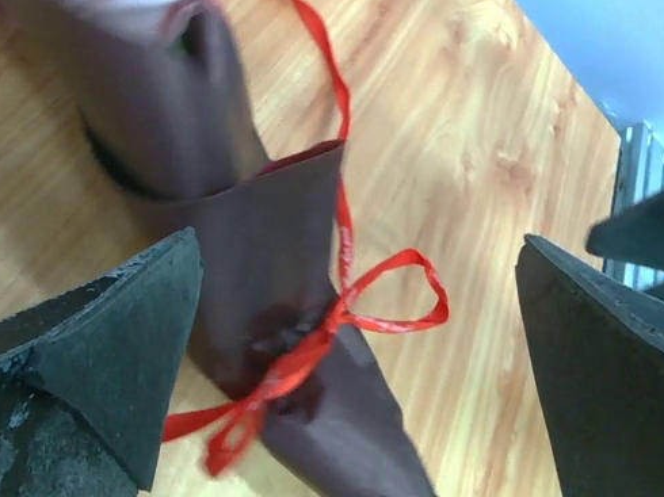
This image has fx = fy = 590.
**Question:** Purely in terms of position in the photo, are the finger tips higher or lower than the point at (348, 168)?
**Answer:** lower

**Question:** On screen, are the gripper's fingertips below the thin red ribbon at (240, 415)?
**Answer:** no

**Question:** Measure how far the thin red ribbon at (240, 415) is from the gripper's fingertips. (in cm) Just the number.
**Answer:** 9.4

